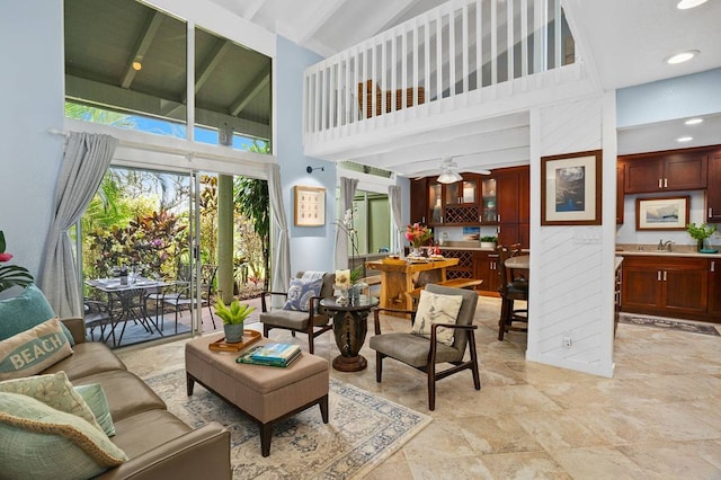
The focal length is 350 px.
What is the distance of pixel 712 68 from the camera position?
290 cm

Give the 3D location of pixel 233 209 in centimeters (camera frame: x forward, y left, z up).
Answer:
(630, 226, 55)

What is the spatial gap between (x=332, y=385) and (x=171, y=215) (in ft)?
9.55

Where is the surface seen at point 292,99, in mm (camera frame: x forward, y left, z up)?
(5520, 1063, 2187)

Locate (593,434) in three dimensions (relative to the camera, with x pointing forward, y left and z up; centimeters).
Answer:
(231, -152, -127)

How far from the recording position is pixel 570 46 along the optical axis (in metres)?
4.28

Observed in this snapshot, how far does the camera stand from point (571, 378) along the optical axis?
319cm

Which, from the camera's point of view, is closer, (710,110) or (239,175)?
(710,110)

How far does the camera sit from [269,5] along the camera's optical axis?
500cm

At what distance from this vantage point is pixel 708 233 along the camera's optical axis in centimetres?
511

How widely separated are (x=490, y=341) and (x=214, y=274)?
431 centimetres

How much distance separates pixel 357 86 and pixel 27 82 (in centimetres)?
356

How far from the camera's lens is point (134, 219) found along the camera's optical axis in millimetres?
4074

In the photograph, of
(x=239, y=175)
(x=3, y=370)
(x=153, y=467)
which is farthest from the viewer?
(x=239, y=175)

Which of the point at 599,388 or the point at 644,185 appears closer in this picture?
the point at 599,388

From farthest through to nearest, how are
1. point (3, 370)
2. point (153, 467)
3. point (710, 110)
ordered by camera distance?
point (710, 110) → point (3, 370) → point (153, 467)

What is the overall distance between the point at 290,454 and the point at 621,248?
6.22 metres

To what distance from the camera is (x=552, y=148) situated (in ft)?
11.3

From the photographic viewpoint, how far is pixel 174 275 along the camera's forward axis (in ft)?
14.4

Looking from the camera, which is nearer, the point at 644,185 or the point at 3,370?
the point at 3,370

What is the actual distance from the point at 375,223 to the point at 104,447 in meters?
6.95

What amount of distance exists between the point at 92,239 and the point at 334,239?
11.4 ft

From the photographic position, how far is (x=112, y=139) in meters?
3.62
